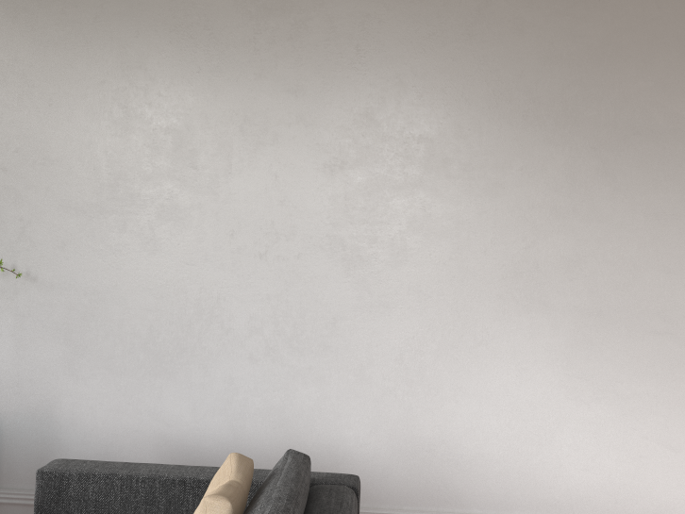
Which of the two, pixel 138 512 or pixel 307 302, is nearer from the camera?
pixel 138 512

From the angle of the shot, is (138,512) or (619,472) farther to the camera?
(619,472)

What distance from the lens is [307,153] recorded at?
4.22m

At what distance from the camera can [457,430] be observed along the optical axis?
4.19 metres

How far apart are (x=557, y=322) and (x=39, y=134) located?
2.78 m

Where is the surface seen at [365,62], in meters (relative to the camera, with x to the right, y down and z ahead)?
(0.12, -0.97, 4.21)

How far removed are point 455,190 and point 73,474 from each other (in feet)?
7.30

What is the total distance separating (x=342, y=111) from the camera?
4.21m

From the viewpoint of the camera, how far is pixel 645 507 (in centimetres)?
415

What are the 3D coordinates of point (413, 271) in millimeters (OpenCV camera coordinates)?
(358, 72, 4199)

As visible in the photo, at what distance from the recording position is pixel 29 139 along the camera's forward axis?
4.28 meters

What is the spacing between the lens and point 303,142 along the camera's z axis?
13.9 feet

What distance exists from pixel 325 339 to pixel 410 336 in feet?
1.40

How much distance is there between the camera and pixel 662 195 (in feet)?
13.6

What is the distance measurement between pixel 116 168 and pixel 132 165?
3.3 inches

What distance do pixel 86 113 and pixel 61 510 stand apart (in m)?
2.04

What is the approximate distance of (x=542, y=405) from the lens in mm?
4170

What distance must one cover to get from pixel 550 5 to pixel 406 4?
712 mm

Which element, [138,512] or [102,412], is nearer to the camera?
[138,512]

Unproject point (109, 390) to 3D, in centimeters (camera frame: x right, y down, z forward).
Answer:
(-119, 69, 426)

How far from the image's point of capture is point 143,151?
425 centimetres
